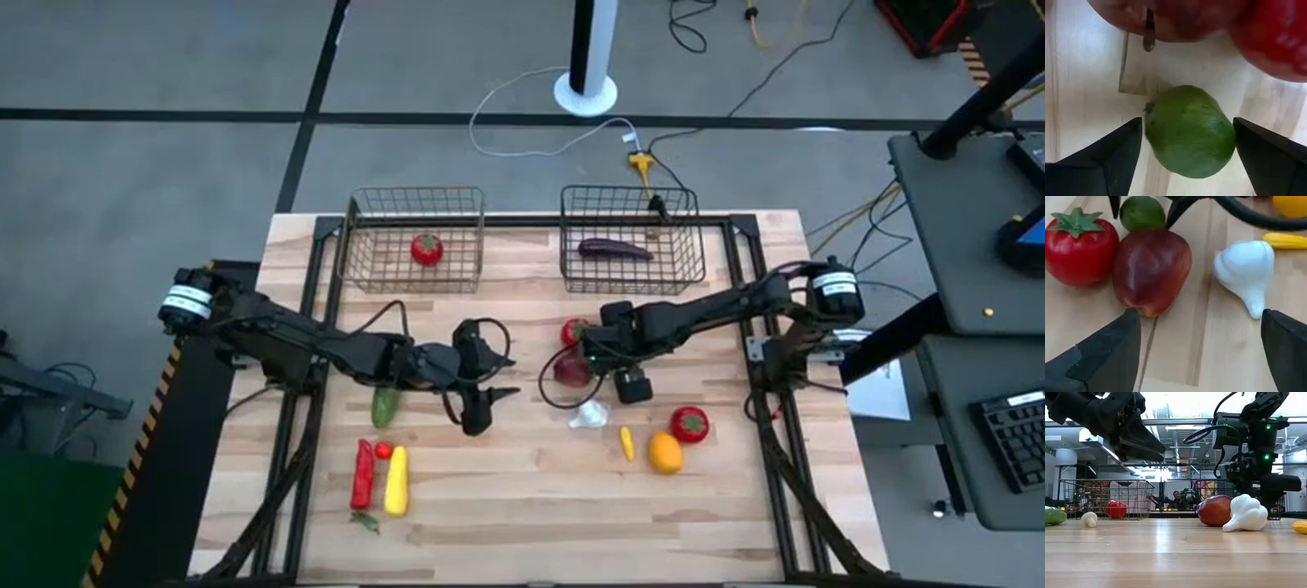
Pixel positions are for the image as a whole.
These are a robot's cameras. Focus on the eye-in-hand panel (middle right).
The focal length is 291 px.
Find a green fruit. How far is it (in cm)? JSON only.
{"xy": [1142, 213], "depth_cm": 30.5}
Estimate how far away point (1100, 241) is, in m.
0.247
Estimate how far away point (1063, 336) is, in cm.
24.8
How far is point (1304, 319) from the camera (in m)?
0.273
